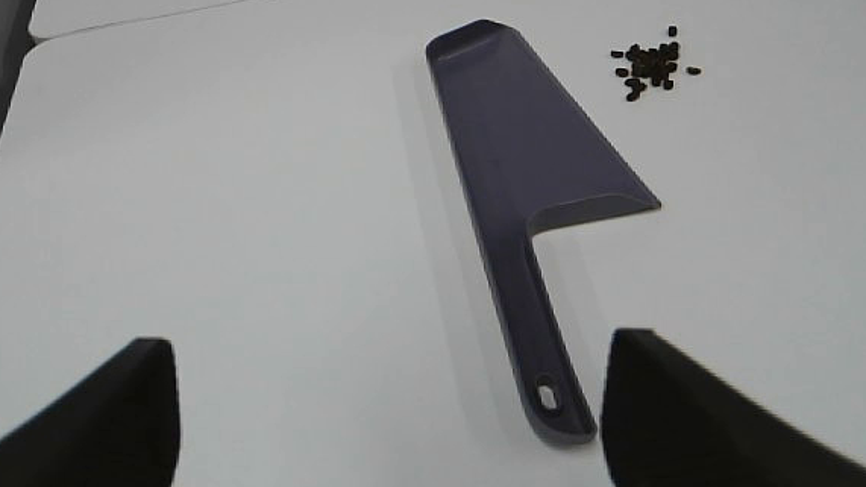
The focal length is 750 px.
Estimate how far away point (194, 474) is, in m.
0.375
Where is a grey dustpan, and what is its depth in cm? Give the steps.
Location: (536, 149)
Endpoints: (480, 246), (655, 198)
Apparent span = √((655 - 480)² + (246 - 198)²) = 181 px
True span ≈ 11.0 cm
Distance = focal length · true span / apparent span = 750 · 11.0 / 181 = 45.6 cm
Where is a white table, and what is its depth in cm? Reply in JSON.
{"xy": [237, 207], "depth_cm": 48.9}
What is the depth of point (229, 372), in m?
0.410
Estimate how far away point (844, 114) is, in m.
0.477
